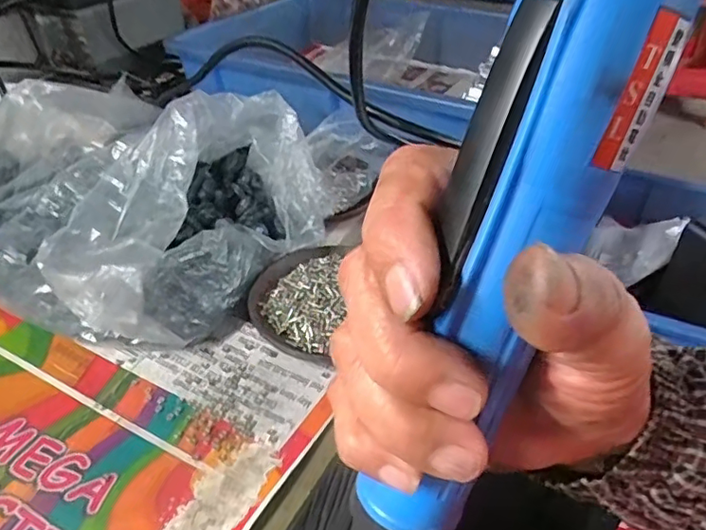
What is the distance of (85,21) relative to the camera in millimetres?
628

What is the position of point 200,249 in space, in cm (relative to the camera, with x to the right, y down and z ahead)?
(-9.6, -0.9, 35.3)

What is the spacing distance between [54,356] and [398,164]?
0.310 metres

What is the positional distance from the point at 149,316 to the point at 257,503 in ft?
0.451

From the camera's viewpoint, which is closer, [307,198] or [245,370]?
[245,370]

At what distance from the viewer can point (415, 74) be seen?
2.524 ft

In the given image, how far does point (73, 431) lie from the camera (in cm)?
31.1

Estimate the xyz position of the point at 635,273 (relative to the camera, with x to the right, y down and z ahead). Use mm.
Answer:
(291, 10, 573)

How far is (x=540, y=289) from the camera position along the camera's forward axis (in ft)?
0.332

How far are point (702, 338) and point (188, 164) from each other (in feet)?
1.517

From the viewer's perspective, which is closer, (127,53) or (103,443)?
(103,443)

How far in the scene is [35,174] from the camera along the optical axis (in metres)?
0.476

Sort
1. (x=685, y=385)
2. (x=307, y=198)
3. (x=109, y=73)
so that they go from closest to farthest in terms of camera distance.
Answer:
(x=685, y=385), (x=307, y=198), (x=109, y=73)

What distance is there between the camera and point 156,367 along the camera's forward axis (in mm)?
348

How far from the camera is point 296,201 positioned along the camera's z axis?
0.420 meters

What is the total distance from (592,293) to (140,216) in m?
0.372

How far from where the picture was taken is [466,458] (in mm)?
134

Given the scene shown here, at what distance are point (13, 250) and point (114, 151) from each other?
0.105 m

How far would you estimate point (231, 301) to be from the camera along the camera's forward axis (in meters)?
0.371

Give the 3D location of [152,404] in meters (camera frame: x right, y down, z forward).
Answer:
(-0.119, 0.083, 0.325)

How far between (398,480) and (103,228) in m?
0.340

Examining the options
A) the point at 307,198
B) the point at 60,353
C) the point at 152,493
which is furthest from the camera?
the point at 307,198

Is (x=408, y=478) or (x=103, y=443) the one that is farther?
(x=103, y=443)
